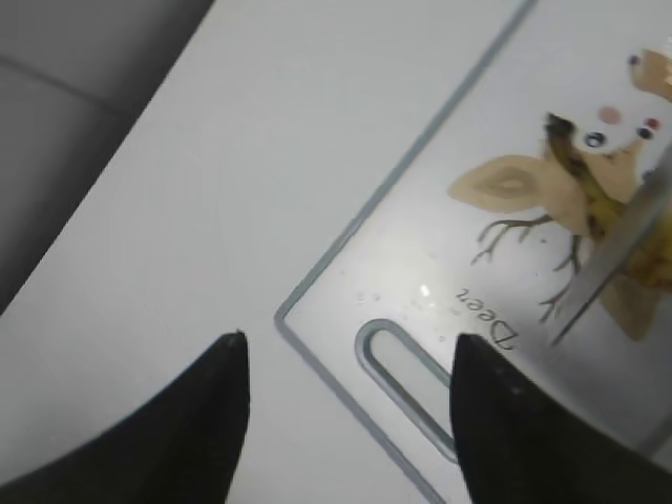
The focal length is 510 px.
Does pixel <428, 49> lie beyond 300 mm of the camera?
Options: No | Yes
Yes

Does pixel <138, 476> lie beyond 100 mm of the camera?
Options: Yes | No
No

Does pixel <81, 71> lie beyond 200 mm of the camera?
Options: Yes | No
Yes

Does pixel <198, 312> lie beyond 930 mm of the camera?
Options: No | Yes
No

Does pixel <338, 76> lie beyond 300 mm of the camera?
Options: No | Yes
Yes

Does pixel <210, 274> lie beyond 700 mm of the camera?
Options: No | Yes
No

